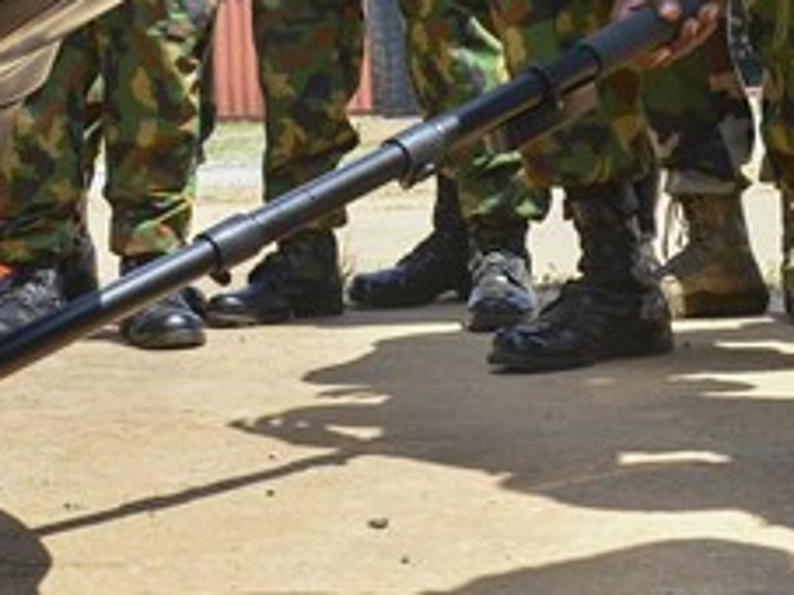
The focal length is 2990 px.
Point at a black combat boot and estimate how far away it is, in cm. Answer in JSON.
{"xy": [596, 299], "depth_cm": 447.7}
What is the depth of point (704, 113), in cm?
476.2
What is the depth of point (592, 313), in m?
4.451
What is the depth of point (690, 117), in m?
4.758
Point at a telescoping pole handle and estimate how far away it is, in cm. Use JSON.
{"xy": [176, 267], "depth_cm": 342.9}
